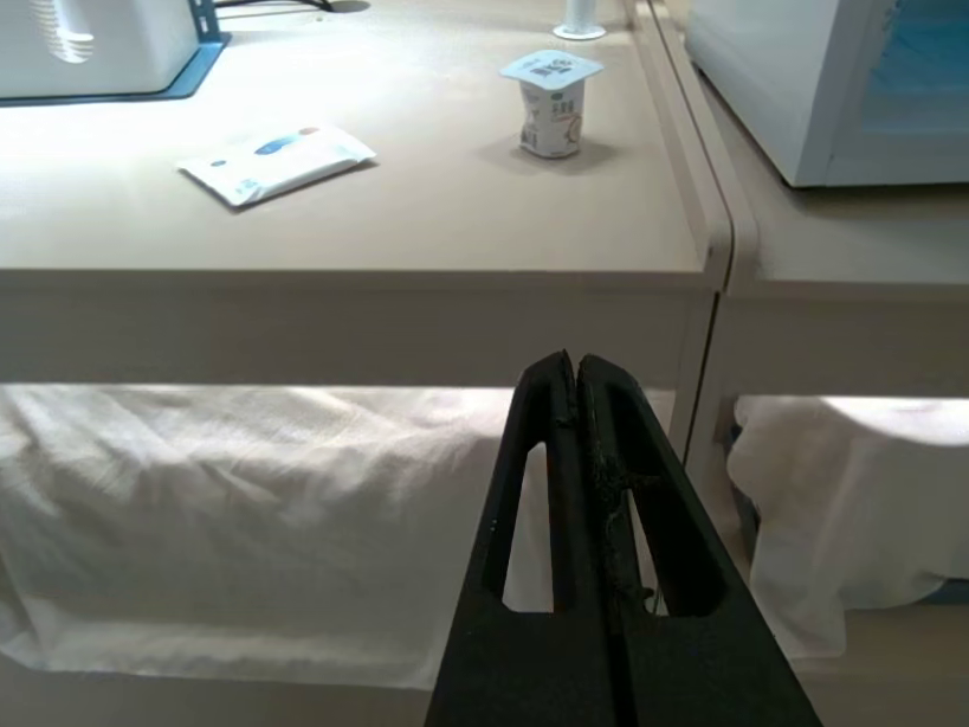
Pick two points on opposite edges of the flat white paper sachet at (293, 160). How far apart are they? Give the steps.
Actual size ≈ 12.2 cm
Opposite edges: (205, 186), (360, 141)
Apparent size = √((360 − 205)² + (186 − 141)²) = 161 px
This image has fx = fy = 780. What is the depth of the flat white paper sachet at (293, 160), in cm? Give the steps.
Distance from the camera = focal length × actual size / apparent size = 780 × 12.2 / 161 = 59.1 cm
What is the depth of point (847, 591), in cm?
82.4
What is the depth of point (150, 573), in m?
0.852
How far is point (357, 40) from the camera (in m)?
0.830
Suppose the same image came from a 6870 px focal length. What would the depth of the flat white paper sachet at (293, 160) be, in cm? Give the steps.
Distance from the camera = focal length × actual size / apparent size = 6870 × 12.2 / 161 = 520.6 cm
